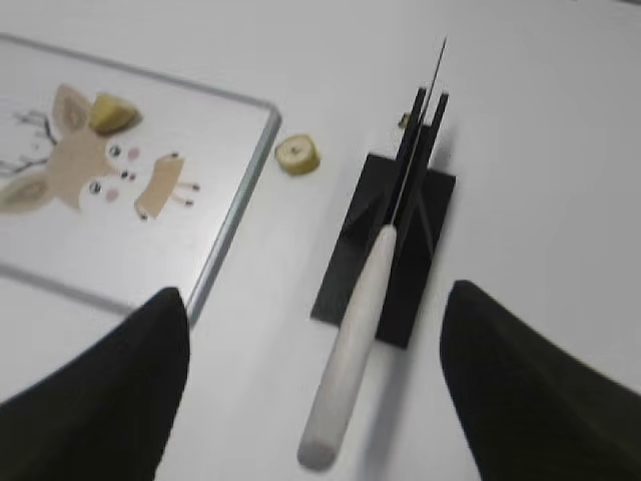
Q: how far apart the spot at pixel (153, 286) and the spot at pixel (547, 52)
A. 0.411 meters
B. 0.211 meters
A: A.
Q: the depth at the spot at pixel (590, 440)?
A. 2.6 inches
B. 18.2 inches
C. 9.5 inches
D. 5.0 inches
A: A.
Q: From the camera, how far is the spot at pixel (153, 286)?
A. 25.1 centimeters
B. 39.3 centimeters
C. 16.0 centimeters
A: B.
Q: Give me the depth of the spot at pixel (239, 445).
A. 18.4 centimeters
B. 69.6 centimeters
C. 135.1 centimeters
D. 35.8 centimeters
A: D.
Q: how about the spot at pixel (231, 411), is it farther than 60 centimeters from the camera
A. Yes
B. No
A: B.
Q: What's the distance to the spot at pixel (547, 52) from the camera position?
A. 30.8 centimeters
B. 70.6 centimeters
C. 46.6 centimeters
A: C.
